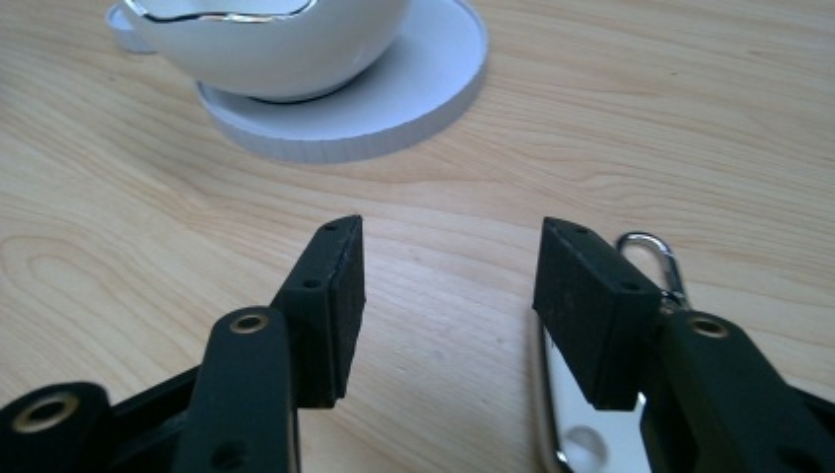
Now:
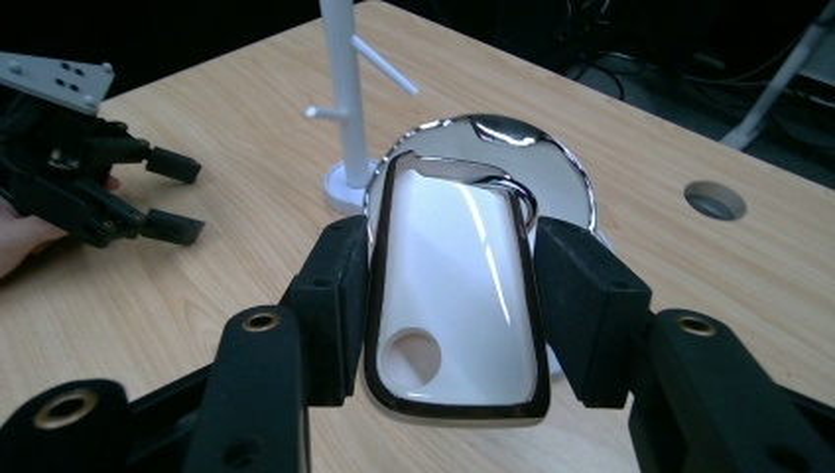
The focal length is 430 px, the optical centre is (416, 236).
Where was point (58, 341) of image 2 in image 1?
out of view
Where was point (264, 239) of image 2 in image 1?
[35, 98]
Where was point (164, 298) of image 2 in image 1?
out of view
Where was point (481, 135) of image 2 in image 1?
out of view
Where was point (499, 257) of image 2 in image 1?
out of view
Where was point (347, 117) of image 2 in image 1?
out of view
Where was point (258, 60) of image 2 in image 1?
out of view
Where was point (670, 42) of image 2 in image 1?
out of view
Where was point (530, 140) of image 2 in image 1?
out of view
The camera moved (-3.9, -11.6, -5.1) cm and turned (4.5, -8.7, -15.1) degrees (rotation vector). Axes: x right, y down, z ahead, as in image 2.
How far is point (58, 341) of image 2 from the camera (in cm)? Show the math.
In image 1: out of view, so can't triangulate
Depth ≈ 28.7 cm
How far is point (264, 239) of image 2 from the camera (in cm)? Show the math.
In image 1: (35, 98)
Lens distortion: small
With the camera's turn undone = (35, 98) rotated by (-4.5, 8.7, 15.1) degrees = (183, 72)
Parallax in y = 72 − 239 = -167 px
Pixels from centre = 72 − 236 = -164 px
Depth = (focal length × move down − pixels from centre × move ahead) ÷ parallax = (430 × (-11.6) − (-164) × (-5.1)) ÷ (-167) = (-4988 − 836.4) ÷ (-167) = -5824.4 ÷ (-167) = 34.9 cm
